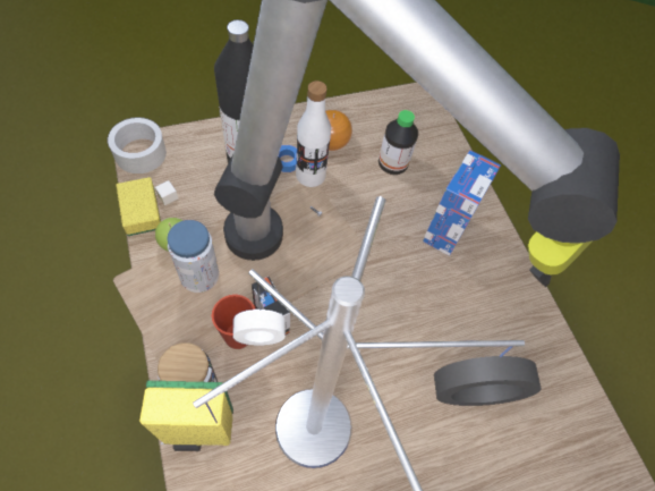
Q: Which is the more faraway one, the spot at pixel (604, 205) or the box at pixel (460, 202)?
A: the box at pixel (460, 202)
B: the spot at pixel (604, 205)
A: A
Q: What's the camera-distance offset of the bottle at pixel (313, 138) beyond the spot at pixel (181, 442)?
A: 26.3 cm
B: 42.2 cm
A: B
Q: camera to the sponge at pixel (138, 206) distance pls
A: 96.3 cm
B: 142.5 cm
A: A
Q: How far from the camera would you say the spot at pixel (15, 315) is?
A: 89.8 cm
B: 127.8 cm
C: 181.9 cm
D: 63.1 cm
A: C
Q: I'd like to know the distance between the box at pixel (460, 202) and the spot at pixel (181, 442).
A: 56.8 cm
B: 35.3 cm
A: A
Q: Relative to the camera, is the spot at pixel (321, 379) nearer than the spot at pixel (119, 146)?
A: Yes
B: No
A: A
